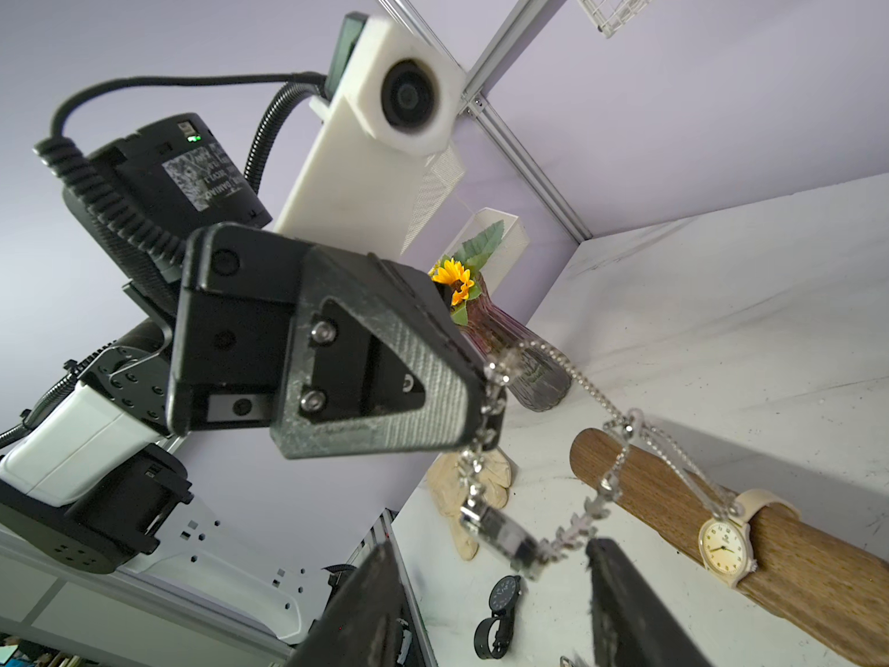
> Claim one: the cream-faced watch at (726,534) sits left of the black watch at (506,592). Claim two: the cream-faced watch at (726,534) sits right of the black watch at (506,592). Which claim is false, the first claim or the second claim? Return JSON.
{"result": "the first claim"}
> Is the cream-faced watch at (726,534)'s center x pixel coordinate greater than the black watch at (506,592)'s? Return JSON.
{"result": "yes"}
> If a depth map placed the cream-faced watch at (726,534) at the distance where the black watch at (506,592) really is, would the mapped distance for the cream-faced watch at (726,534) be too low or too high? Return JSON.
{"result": "too high"}
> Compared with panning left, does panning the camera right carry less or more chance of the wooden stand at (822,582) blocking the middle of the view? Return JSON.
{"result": "more"}
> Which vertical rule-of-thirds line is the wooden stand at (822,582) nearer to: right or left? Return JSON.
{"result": "right"}
